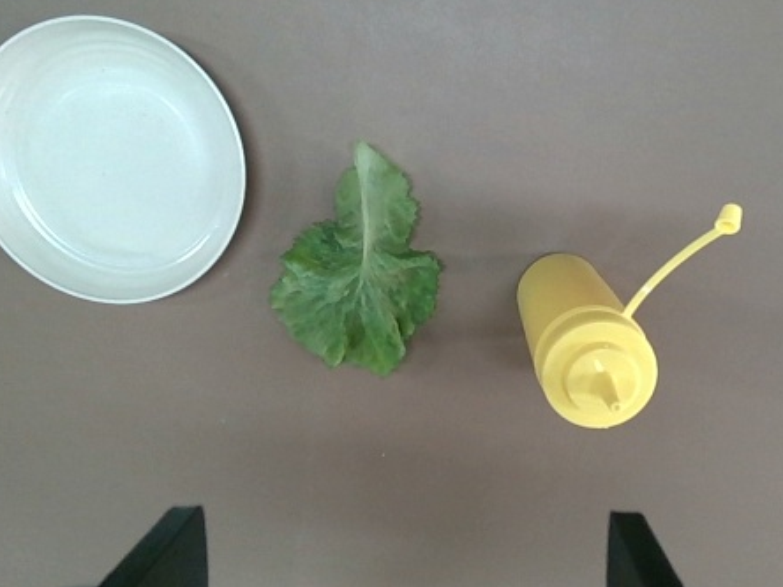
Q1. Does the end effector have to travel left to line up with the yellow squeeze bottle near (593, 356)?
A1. No

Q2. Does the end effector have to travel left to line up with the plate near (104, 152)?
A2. Yes

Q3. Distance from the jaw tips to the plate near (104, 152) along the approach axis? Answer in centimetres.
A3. 34.3 centimetres

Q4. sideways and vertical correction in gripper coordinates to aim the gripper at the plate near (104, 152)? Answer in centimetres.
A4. Left 24.1 centimetres, then up 11.3 centimetres

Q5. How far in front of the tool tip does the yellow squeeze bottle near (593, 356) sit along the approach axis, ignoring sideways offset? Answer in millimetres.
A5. 185 millimetres

